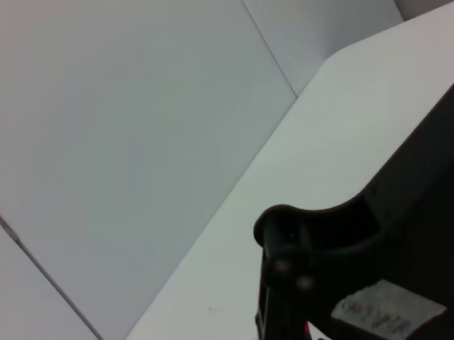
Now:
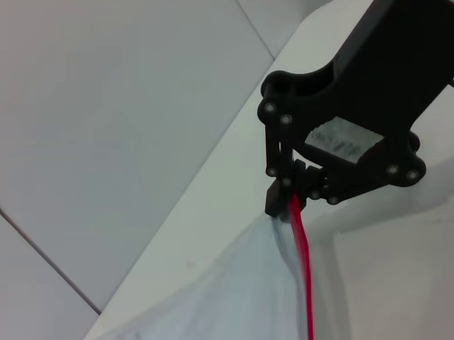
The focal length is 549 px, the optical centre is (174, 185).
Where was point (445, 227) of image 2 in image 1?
out of view
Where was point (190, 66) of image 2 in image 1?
[213, 101]
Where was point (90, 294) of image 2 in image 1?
[103, 331]
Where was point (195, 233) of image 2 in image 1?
[214, 274]
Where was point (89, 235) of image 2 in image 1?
[106, 270]
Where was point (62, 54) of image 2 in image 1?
[89, 85]
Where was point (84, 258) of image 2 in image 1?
[99, 293]
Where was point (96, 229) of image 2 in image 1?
[112, 263]
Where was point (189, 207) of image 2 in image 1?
[207, 245]
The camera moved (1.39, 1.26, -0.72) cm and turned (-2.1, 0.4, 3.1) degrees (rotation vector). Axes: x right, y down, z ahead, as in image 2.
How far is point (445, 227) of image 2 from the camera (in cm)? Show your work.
In image 1: out of view, so can't triangulate
Estimated depth ≈ 27.1 cm
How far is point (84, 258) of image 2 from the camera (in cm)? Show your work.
In image 1: (99, 293)
Lens distortion: small
Corrected for the turn = (99, 293) rotated by (2.1, -0.4, -3.1) degrees = (101, 276)
Disparity in y = 276 - 258 = 18 px
Pixels from centre = 276 - 185 = 91 px
Depth = (focal length * move down - pixels from centre * move ahead) / disparity = (549 * 1.26 - 91 * (-0.72)) / 18 = (691.74 - (-65.52)) / 18 = 757.26 / 18 = 42.1 cm
